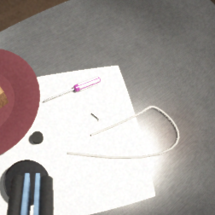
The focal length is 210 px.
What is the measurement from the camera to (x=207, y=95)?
1.819 ft

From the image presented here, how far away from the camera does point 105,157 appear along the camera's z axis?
0.42m

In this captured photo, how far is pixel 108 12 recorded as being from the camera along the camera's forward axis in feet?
1.92

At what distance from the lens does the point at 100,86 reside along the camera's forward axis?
0.48 metres

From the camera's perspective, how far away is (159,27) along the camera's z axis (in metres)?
0.61

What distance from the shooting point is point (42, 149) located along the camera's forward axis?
39.5 centimetres

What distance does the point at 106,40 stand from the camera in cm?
53.8

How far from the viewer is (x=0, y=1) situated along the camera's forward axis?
130.6 centimetres
